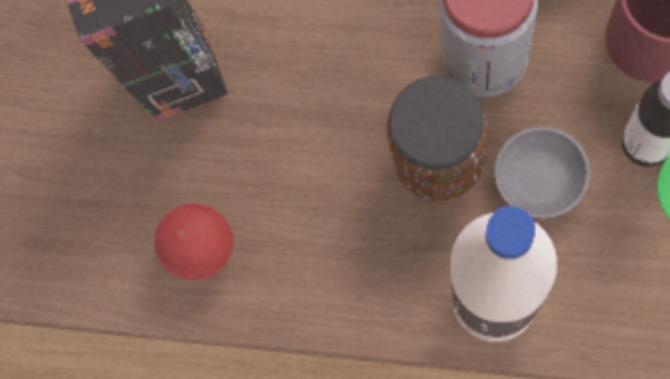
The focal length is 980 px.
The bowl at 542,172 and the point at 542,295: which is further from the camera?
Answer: It would be the bowl at 542,172.
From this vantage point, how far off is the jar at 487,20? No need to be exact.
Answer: 784 mm from the camera.
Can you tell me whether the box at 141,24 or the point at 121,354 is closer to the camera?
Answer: The box at 141,24 sits closer.
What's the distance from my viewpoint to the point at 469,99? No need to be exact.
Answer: About 804 mm from the camera.
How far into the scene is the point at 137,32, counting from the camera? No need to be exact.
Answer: 788 mm from the camera.
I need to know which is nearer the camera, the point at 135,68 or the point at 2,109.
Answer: The point at 135,68, it seems.
